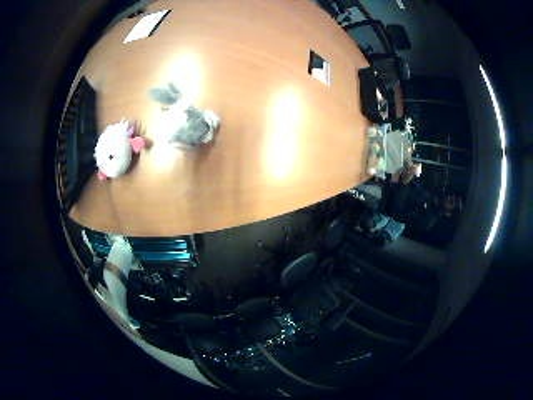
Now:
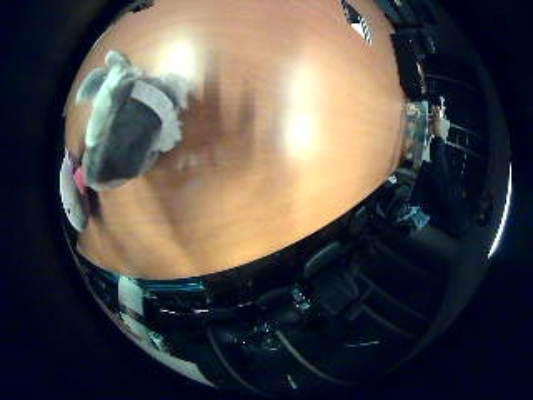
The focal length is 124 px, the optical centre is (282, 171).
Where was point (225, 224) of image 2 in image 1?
[219, 189]
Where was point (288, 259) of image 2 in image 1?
[269, 272]
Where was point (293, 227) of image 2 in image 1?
[260, 205]
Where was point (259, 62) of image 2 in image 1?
[245, 108]
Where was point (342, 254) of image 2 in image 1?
[321, 268]
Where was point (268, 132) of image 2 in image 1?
[247, 143]
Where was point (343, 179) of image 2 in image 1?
[297, 178]
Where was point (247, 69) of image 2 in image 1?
[240, 112]
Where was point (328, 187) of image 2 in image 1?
[285, 181]
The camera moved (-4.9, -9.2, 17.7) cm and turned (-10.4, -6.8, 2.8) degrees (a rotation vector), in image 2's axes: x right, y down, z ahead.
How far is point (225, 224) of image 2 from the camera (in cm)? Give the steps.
Same point in image 1: (219, 189)
Lens distortion: too large to triangulate
Depth ≈ 18.9 cm
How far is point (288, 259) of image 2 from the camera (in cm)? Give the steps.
Same point in image 1: (269, 272)
Lens distortion: too large to triangulate
Depth ≈ 164.7 cm
